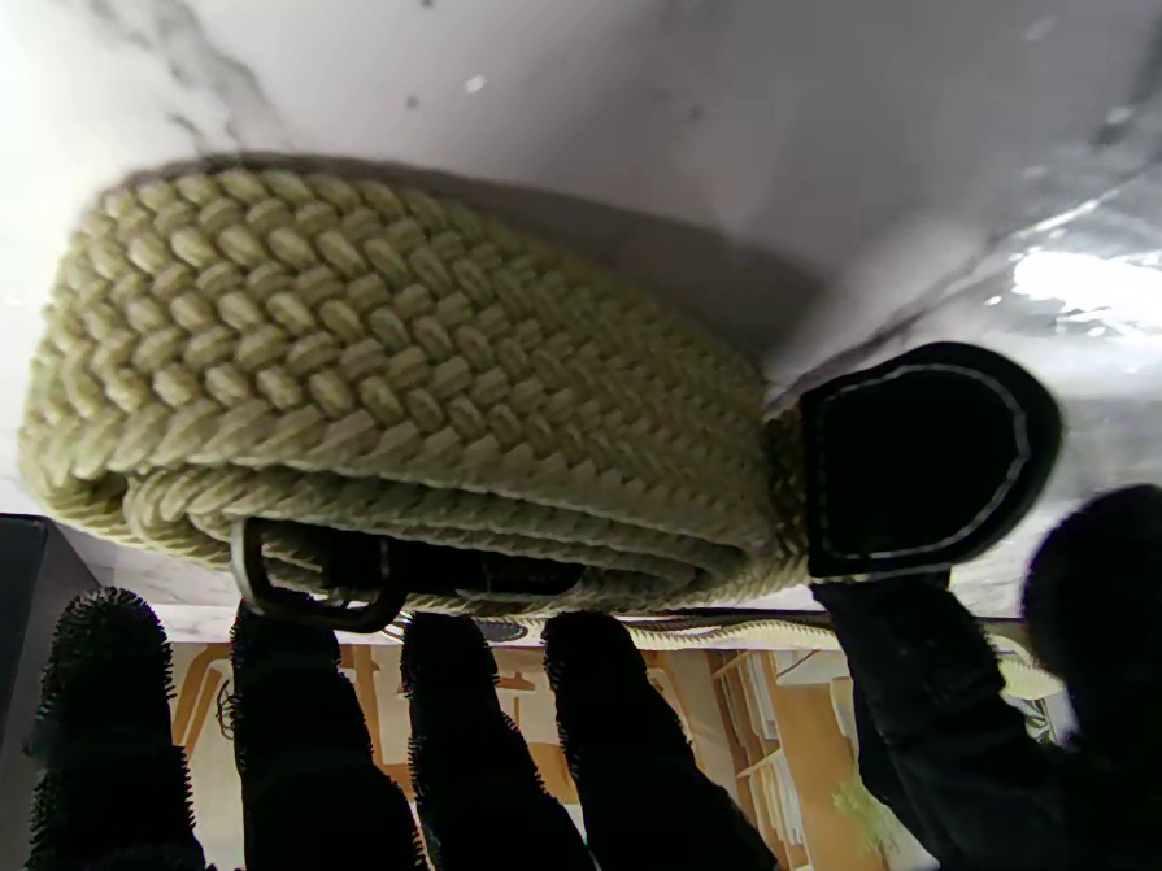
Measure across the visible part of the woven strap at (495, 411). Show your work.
Actual span ~ 8.3 cm
Edges: (47, 331), (770, 461)
Apparent span = sqrt((770 - 47)**2 + (461 - 331)**2) = 735 px
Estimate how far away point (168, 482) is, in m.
0.069
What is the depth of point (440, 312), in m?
0.066
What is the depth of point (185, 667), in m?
0.577
